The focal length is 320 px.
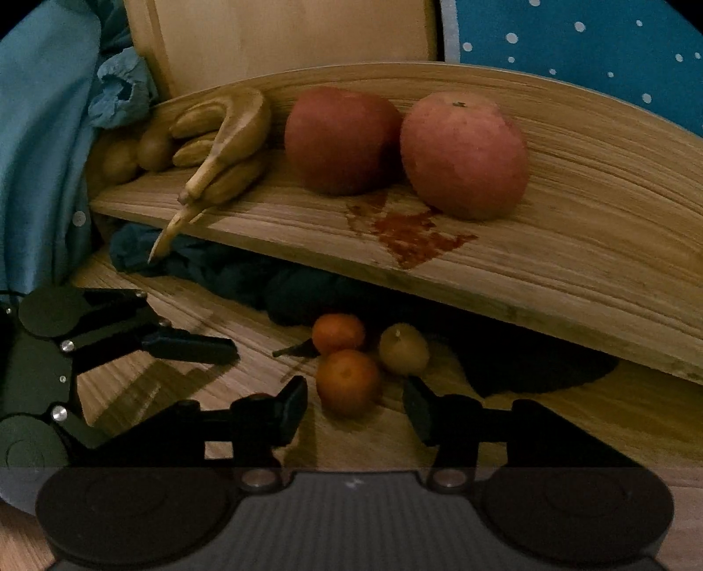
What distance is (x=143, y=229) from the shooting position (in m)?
0.22

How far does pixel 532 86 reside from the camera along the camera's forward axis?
0.13 meters

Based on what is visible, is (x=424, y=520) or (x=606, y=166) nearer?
(x=424, y=520)

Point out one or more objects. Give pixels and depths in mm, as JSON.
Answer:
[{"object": "raised wooden tray", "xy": [571, 245], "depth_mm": 127}, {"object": "yellowish round fruit", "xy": [404, 348], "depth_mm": 159}, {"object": "red stain", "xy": [413, 232], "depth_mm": 146}]

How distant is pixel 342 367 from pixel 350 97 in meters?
0.14

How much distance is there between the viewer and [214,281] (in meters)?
0.22

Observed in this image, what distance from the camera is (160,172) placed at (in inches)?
10.41

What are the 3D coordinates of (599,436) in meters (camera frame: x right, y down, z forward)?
(0.130, 0.071, 0.126)

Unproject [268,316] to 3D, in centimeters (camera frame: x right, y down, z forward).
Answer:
(-5.5, 0.8, 20.4)

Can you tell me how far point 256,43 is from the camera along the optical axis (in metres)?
0.19

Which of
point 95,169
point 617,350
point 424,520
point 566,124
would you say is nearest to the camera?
point 424,520

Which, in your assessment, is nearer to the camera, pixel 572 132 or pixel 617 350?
pixel 617 350

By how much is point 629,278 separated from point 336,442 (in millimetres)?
163

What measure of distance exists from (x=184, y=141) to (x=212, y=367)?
21.1 cm

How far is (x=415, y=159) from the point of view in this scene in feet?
0.44

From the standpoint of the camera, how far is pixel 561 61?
0.12 metres

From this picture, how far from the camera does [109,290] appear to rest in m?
0.15
